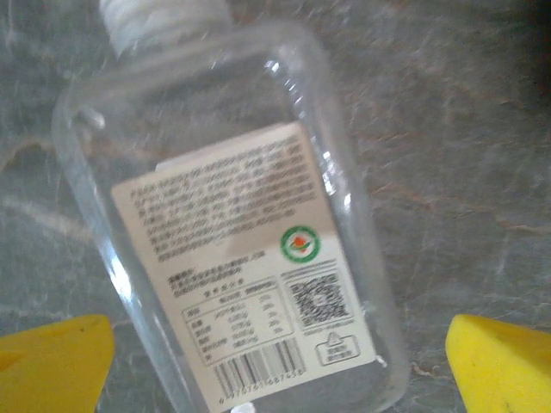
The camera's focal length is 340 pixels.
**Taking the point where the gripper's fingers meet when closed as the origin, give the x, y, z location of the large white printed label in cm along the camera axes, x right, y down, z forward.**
-1.1, -2.1, 1.3

